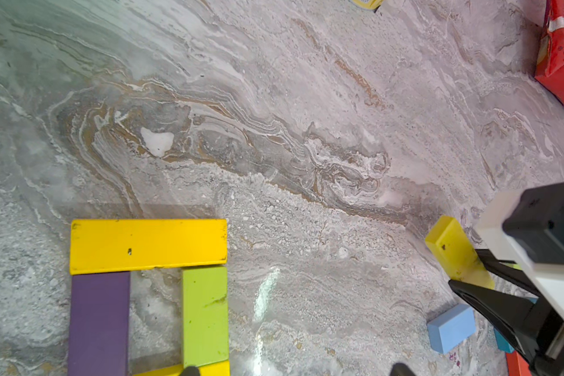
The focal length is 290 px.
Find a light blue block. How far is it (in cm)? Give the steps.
Pixel: (452, 326)
Edge pixels: (442, 313), (460, 342)
Size in the image = sqrt((460 - 442)**2 + (342 - 313)**2) = 34 px
Actual size ~ 3.6 cm
Distance = focal length * actual size / size in the image = 290 * 3.6 / 34 = 30.7 cm
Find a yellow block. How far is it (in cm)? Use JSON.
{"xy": [109, 244], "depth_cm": 17.5}
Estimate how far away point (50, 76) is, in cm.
18.0
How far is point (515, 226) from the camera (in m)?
0.154
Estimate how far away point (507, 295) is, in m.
0.218
